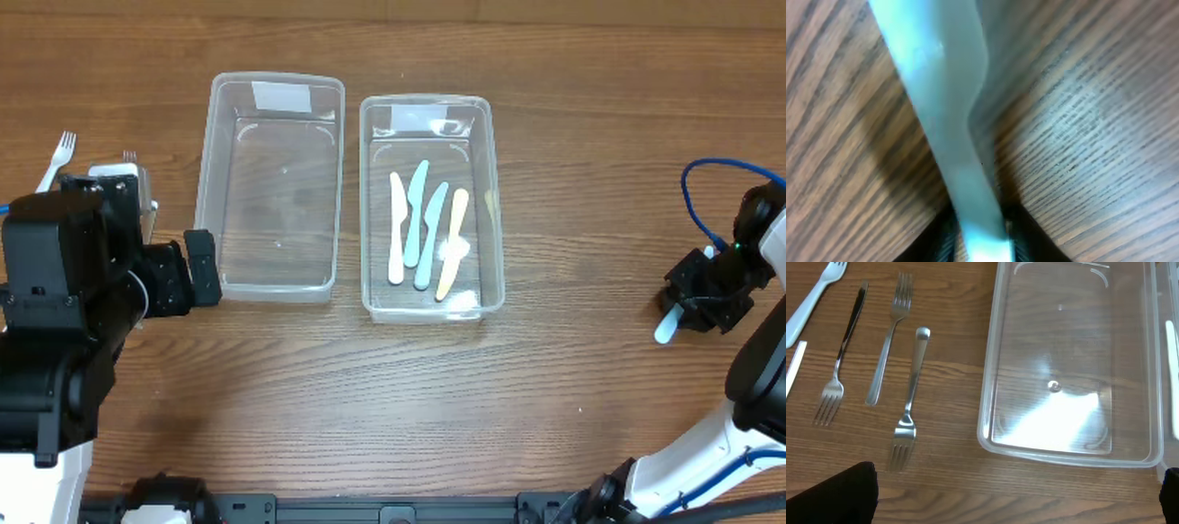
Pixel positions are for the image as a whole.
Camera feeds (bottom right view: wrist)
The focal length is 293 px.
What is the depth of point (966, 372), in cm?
38.8
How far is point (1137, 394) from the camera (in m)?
0.406
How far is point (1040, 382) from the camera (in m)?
0.396
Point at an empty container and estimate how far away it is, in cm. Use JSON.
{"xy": [1069, 448], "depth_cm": 37.4}
